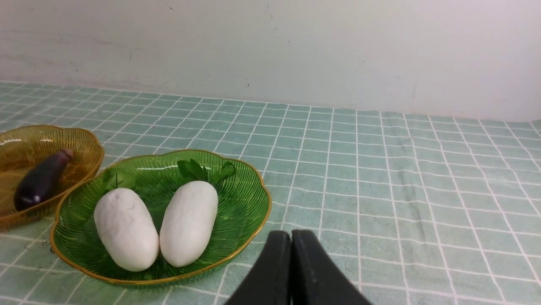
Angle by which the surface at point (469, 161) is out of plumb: 90°
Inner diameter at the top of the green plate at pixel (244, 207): 24.0 cm
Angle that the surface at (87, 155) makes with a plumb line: 55°
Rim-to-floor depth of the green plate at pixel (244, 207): 3.8 cm
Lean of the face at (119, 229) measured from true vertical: 67°
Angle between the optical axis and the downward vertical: 60°
